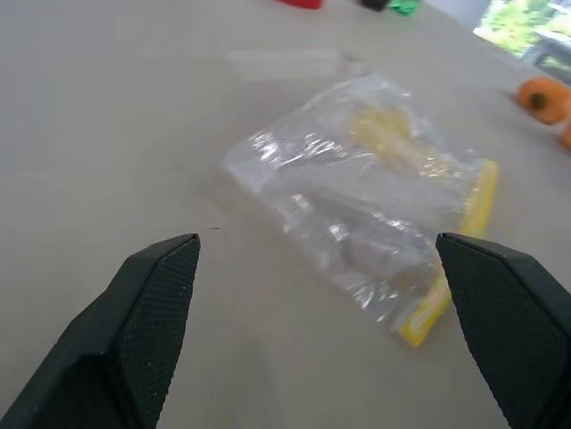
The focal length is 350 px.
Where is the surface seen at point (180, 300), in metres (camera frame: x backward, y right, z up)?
(-0.086, -0.026, -0.021)

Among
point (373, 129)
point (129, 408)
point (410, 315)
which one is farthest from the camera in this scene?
point (373, 129)

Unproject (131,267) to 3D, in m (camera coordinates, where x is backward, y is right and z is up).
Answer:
(-0.074, -0.032, -0.011)

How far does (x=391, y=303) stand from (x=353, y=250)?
34 millimetres

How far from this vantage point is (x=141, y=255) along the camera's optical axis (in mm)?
79

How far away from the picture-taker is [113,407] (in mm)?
60

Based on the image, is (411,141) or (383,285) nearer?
(383,285)

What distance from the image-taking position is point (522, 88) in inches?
18.64

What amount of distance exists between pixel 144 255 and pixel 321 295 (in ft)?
0.347

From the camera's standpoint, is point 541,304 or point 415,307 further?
point 415,307

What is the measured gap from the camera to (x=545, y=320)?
6.1cm

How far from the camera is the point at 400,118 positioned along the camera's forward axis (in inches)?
11.21

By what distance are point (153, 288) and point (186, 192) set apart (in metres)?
0.121

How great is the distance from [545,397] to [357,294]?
115 millimetres

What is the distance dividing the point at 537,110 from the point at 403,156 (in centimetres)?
33.7

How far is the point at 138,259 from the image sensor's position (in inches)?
3.03

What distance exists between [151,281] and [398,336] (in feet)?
0.430

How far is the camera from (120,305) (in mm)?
63

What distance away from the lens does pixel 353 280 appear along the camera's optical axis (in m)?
0.180

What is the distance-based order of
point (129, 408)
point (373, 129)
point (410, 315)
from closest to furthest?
point (129, 408), point (410, 315), point (373, 129)

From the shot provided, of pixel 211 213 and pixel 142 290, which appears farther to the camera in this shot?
pixel 211 213

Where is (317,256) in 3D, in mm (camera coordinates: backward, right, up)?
(-183, 17, -21)

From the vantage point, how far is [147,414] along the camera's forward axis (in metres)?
0.067
